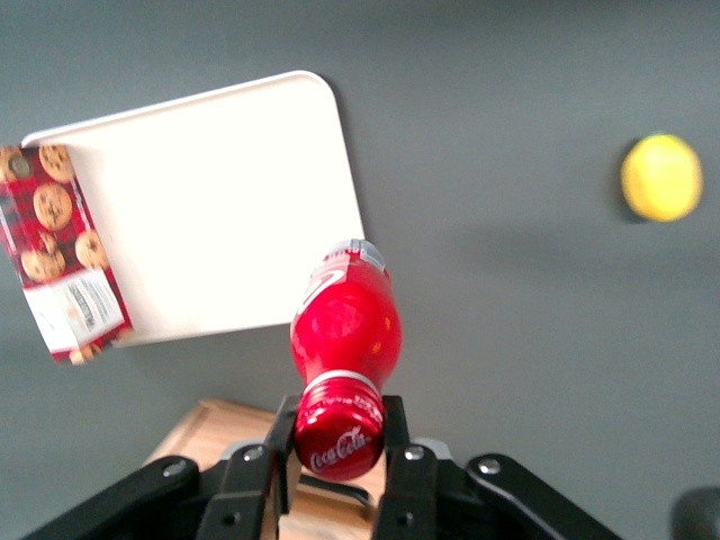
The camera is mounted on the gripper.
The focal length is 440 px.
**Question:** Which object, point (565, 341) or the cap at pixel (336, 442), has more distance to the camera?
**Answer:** Point (565, 341)

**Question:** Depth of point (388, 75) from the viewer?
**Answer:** ~41.6 cm

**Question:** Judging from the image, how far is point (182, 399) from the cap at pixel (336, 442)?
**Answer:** ~50.7 cm

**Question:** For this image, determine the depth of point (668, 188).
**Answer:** ~39.4 cm

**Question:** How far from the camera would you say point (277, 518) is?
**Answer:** ~11.5 cm

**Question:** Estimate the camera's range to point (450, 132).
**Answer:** ~42.7 cm

